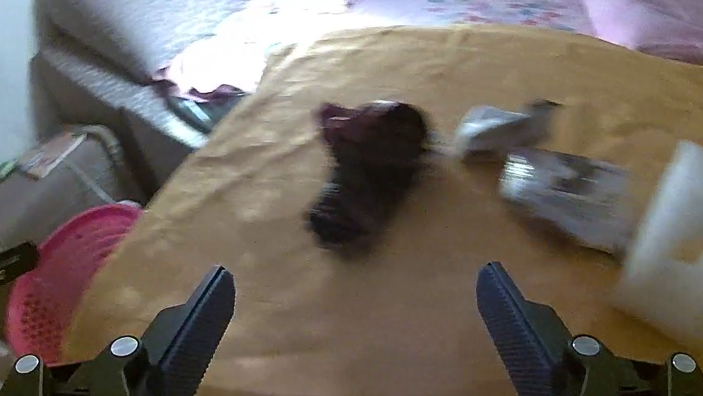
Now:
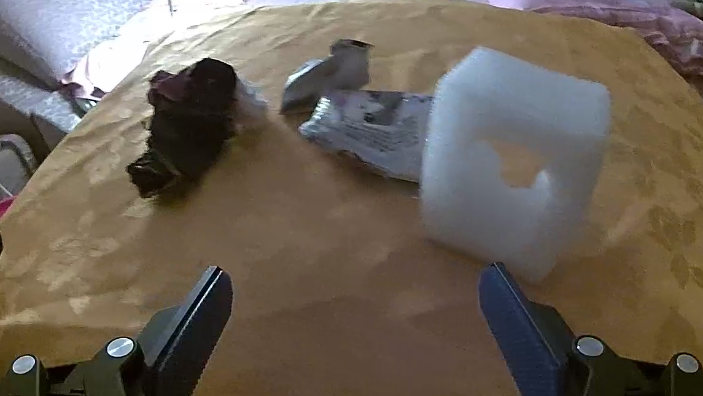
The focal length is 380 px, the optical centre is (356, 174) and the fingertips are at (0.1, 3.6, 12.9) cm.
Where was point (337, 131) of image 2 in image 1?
[542, 199]
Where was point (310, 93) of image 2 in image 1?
[494, 146]
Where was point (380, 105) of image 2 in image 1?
[573, 171]
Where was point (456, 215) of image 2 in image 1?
[651, 293]
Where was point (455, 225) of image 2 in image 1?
[648, 301]
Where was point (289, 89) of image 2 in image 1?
[474, 139]
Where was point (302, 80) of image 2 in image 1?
[489, 134]
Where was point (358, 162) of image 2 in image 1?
[556, 229]
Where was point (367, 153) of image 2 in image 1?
[565, 221]
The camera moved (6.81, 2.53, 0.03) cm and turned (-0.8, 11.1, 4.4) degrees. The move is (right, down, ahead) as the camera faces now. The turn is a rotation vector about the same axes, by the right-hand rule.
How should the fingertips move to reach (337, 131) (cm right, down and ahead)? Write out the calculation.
In image 1: (542, 199)
Lens distortion: too large to triangulate
Depth ~ 19.2 cm
Right of the camera = (x - centre x) * depth / focal length = (337 - 356) * 19.2 / 380 = -1.0 cm
Down from the camera = (y - centre y) * depth / focal length = (131 - 174) * 19.2 / 380 = -2.2 cm
From the fingertips = (right, down, depth) - fingertips = (-1.0, -2.2, 19.2) - (0.1, 3.6, 12.9) = (-1.1, -5.8, 6.3) cm
Between the fingers? no
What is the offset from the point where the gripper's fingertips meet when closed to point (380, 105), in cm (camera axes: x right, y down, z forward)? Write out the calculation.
In image 1: (573, 171)
Lens distortion: too large to triangulate
Depth ~ 20.8 cm
Right of the camera = (x - centre x) * depth / focal length = (380 - 356) * 20.8 / 380 = 1.3 cm
Down from the camera = (y - centre y) * depth / focal length = (105 - 174) * 20.8 / 380 = -3.8 cm
From the fingertips = (right, down, depth) - fingertips = (1.3, -3.8, 20.8) - (0.1, 3.6, 12.9) = (1.2, -7.4, 7.9) cm
Between the fingers? no
